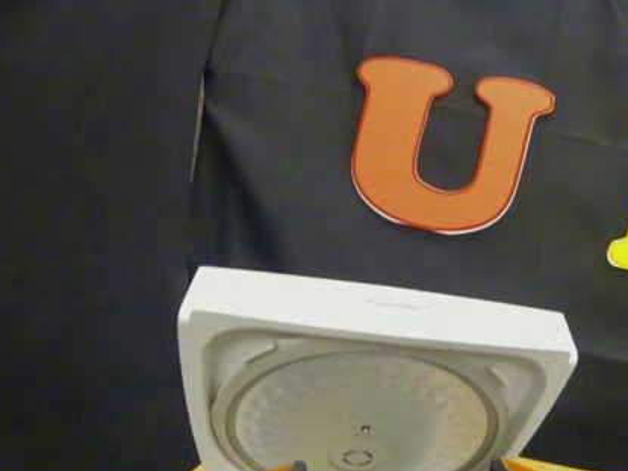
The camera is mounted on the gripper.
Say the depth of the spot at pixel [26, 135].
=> 57.2 centimeters from the camera.
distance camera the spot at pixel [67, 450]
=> 70.3 centimeters from the camera.
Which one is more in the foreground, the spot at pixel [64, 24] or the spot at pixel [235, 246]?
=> I'd say the spot at pixel [64, 24].
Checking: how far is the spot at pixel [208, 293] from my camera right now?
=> Estimated at 24.2 centimeters.
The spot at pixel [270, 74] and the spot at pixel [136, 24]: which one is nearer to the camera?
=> The spot at pixel [136, 24], I think.
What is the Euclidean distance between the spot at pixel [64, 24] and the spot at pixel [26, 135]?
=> About 17.8 centimeters.
